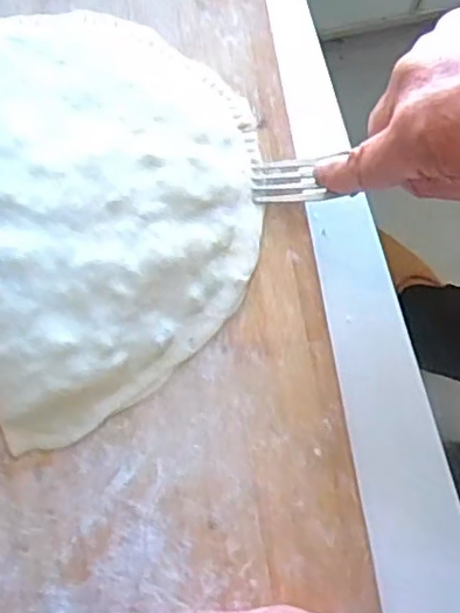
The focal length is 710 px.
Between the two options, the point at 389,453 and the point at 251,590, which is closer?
the point at 251,590

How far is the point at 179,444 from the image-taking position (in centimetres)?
34.4

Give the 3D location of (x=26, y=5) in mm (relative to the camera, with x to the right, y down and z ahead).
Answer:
(-114, -168, 389)

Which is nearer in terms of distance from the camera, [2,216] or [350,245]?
[2,216]

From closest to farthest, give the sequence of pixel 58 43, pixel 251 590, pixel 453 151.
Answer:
pixel 453 151
pixel 251 590
pixel 58 43

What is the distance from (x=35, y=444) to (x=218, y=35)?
9.27 inches

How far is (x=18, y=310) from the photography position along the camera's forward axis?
1.095ft

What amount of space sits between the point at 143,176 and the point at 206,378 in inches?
4.12

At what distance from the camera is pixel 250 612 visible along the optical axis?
314mm

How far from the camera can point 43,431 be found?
0.339 meters

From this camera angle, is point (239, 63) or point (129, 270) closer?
point (129, 270)

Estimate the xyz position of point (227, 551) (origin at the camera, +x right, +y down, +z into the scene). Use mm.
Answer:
(-1, 114, 334)

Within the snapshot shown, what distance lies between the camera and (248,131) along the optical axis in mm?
372

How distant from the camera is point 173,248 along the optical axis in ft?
1.140

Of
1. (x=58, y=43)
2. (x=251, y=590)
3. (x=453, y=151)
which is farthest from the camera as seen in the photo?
(x=58, y=43)

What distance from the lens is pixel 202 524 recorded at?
13.29 inches

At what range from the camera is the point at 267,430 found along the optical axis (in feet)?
1.135

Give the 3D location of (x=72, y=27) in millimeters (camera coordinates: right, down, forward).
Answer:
(-86, -152, 381)

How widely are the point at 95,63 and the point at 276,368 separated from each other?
18.6 centimetres

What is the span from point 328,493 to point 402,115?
0.176m

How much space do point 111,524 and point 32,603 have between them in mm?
49

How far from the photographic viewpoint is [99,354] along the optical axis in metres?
0.340
